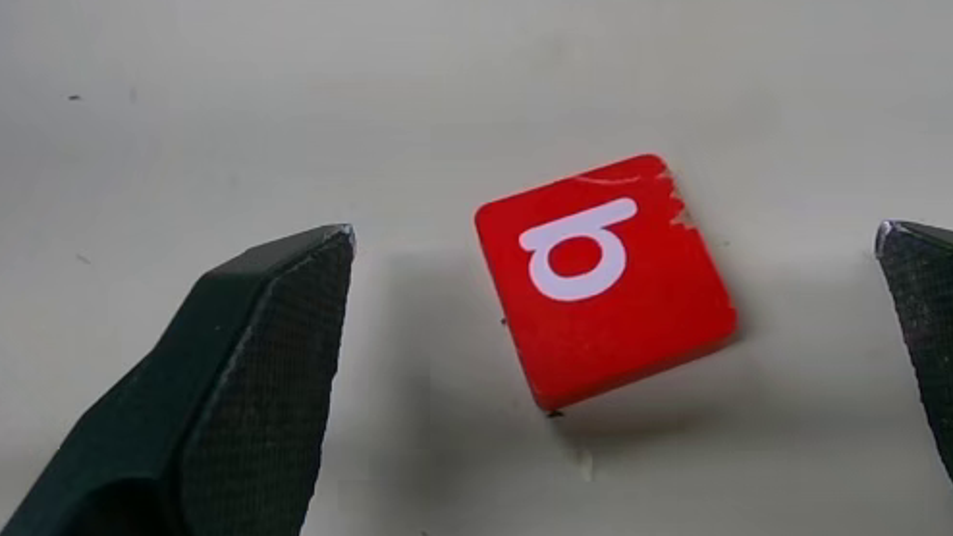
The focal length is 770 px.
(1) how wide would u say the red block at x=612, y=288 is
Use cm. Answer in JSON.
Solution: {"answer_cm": 2.9}
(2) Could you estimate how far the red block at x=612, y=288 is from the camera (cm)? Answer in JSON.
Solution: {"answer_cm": 10.4}
